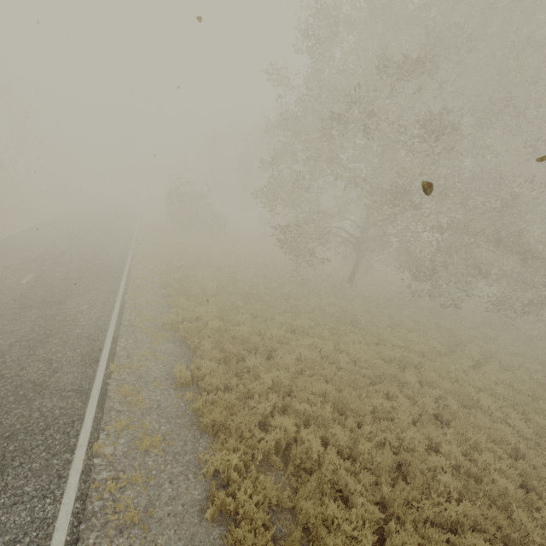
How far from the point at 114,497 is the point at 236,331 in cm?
627

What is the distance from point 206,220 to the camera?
30.5 metres

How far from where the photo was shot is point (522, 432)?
313 inches

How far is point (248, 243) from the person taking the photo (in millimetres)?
27922

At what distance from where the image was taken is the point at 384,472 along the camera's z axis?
604 cm

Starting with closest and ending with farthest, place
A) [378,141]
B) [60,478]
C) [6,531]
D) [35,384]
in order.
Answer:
[6,531], [60,478], [35,384], [378,141]

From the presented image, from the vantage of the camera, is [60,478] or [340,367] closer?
[60,478]

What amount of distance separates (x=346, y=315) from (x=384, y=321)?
2.57 metres

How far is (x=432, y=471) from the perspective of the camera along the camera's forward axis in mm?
6391

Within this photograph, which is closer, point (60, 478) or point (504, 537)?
point (60, 478)

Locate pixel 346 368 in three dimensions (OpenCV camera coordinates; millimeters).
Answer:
(2500, 3223, 9250)

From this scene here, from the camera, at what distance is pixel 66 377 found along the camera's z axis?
273 inches

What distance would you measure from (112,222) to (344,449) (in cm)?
2909

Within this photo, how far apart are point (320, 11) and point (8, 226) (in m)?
24.8

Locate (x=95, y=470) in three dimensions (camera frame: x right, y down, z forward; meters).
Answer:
(-3.32, 3.69, 5.09)

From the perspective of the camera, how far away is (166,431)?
19.9 ft

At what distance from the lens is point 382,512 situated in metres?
5.50

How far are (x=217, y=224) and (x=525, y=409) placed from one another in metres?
27.6

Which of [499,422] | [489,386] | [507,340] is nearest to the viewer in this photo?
[499,422]

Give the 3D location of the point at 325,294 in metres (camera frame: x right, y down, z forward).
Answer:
(3.22, 1.33, 16.73)

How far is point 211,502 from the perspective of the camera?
4.90m

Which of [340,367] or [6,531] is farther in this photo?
[340,367]
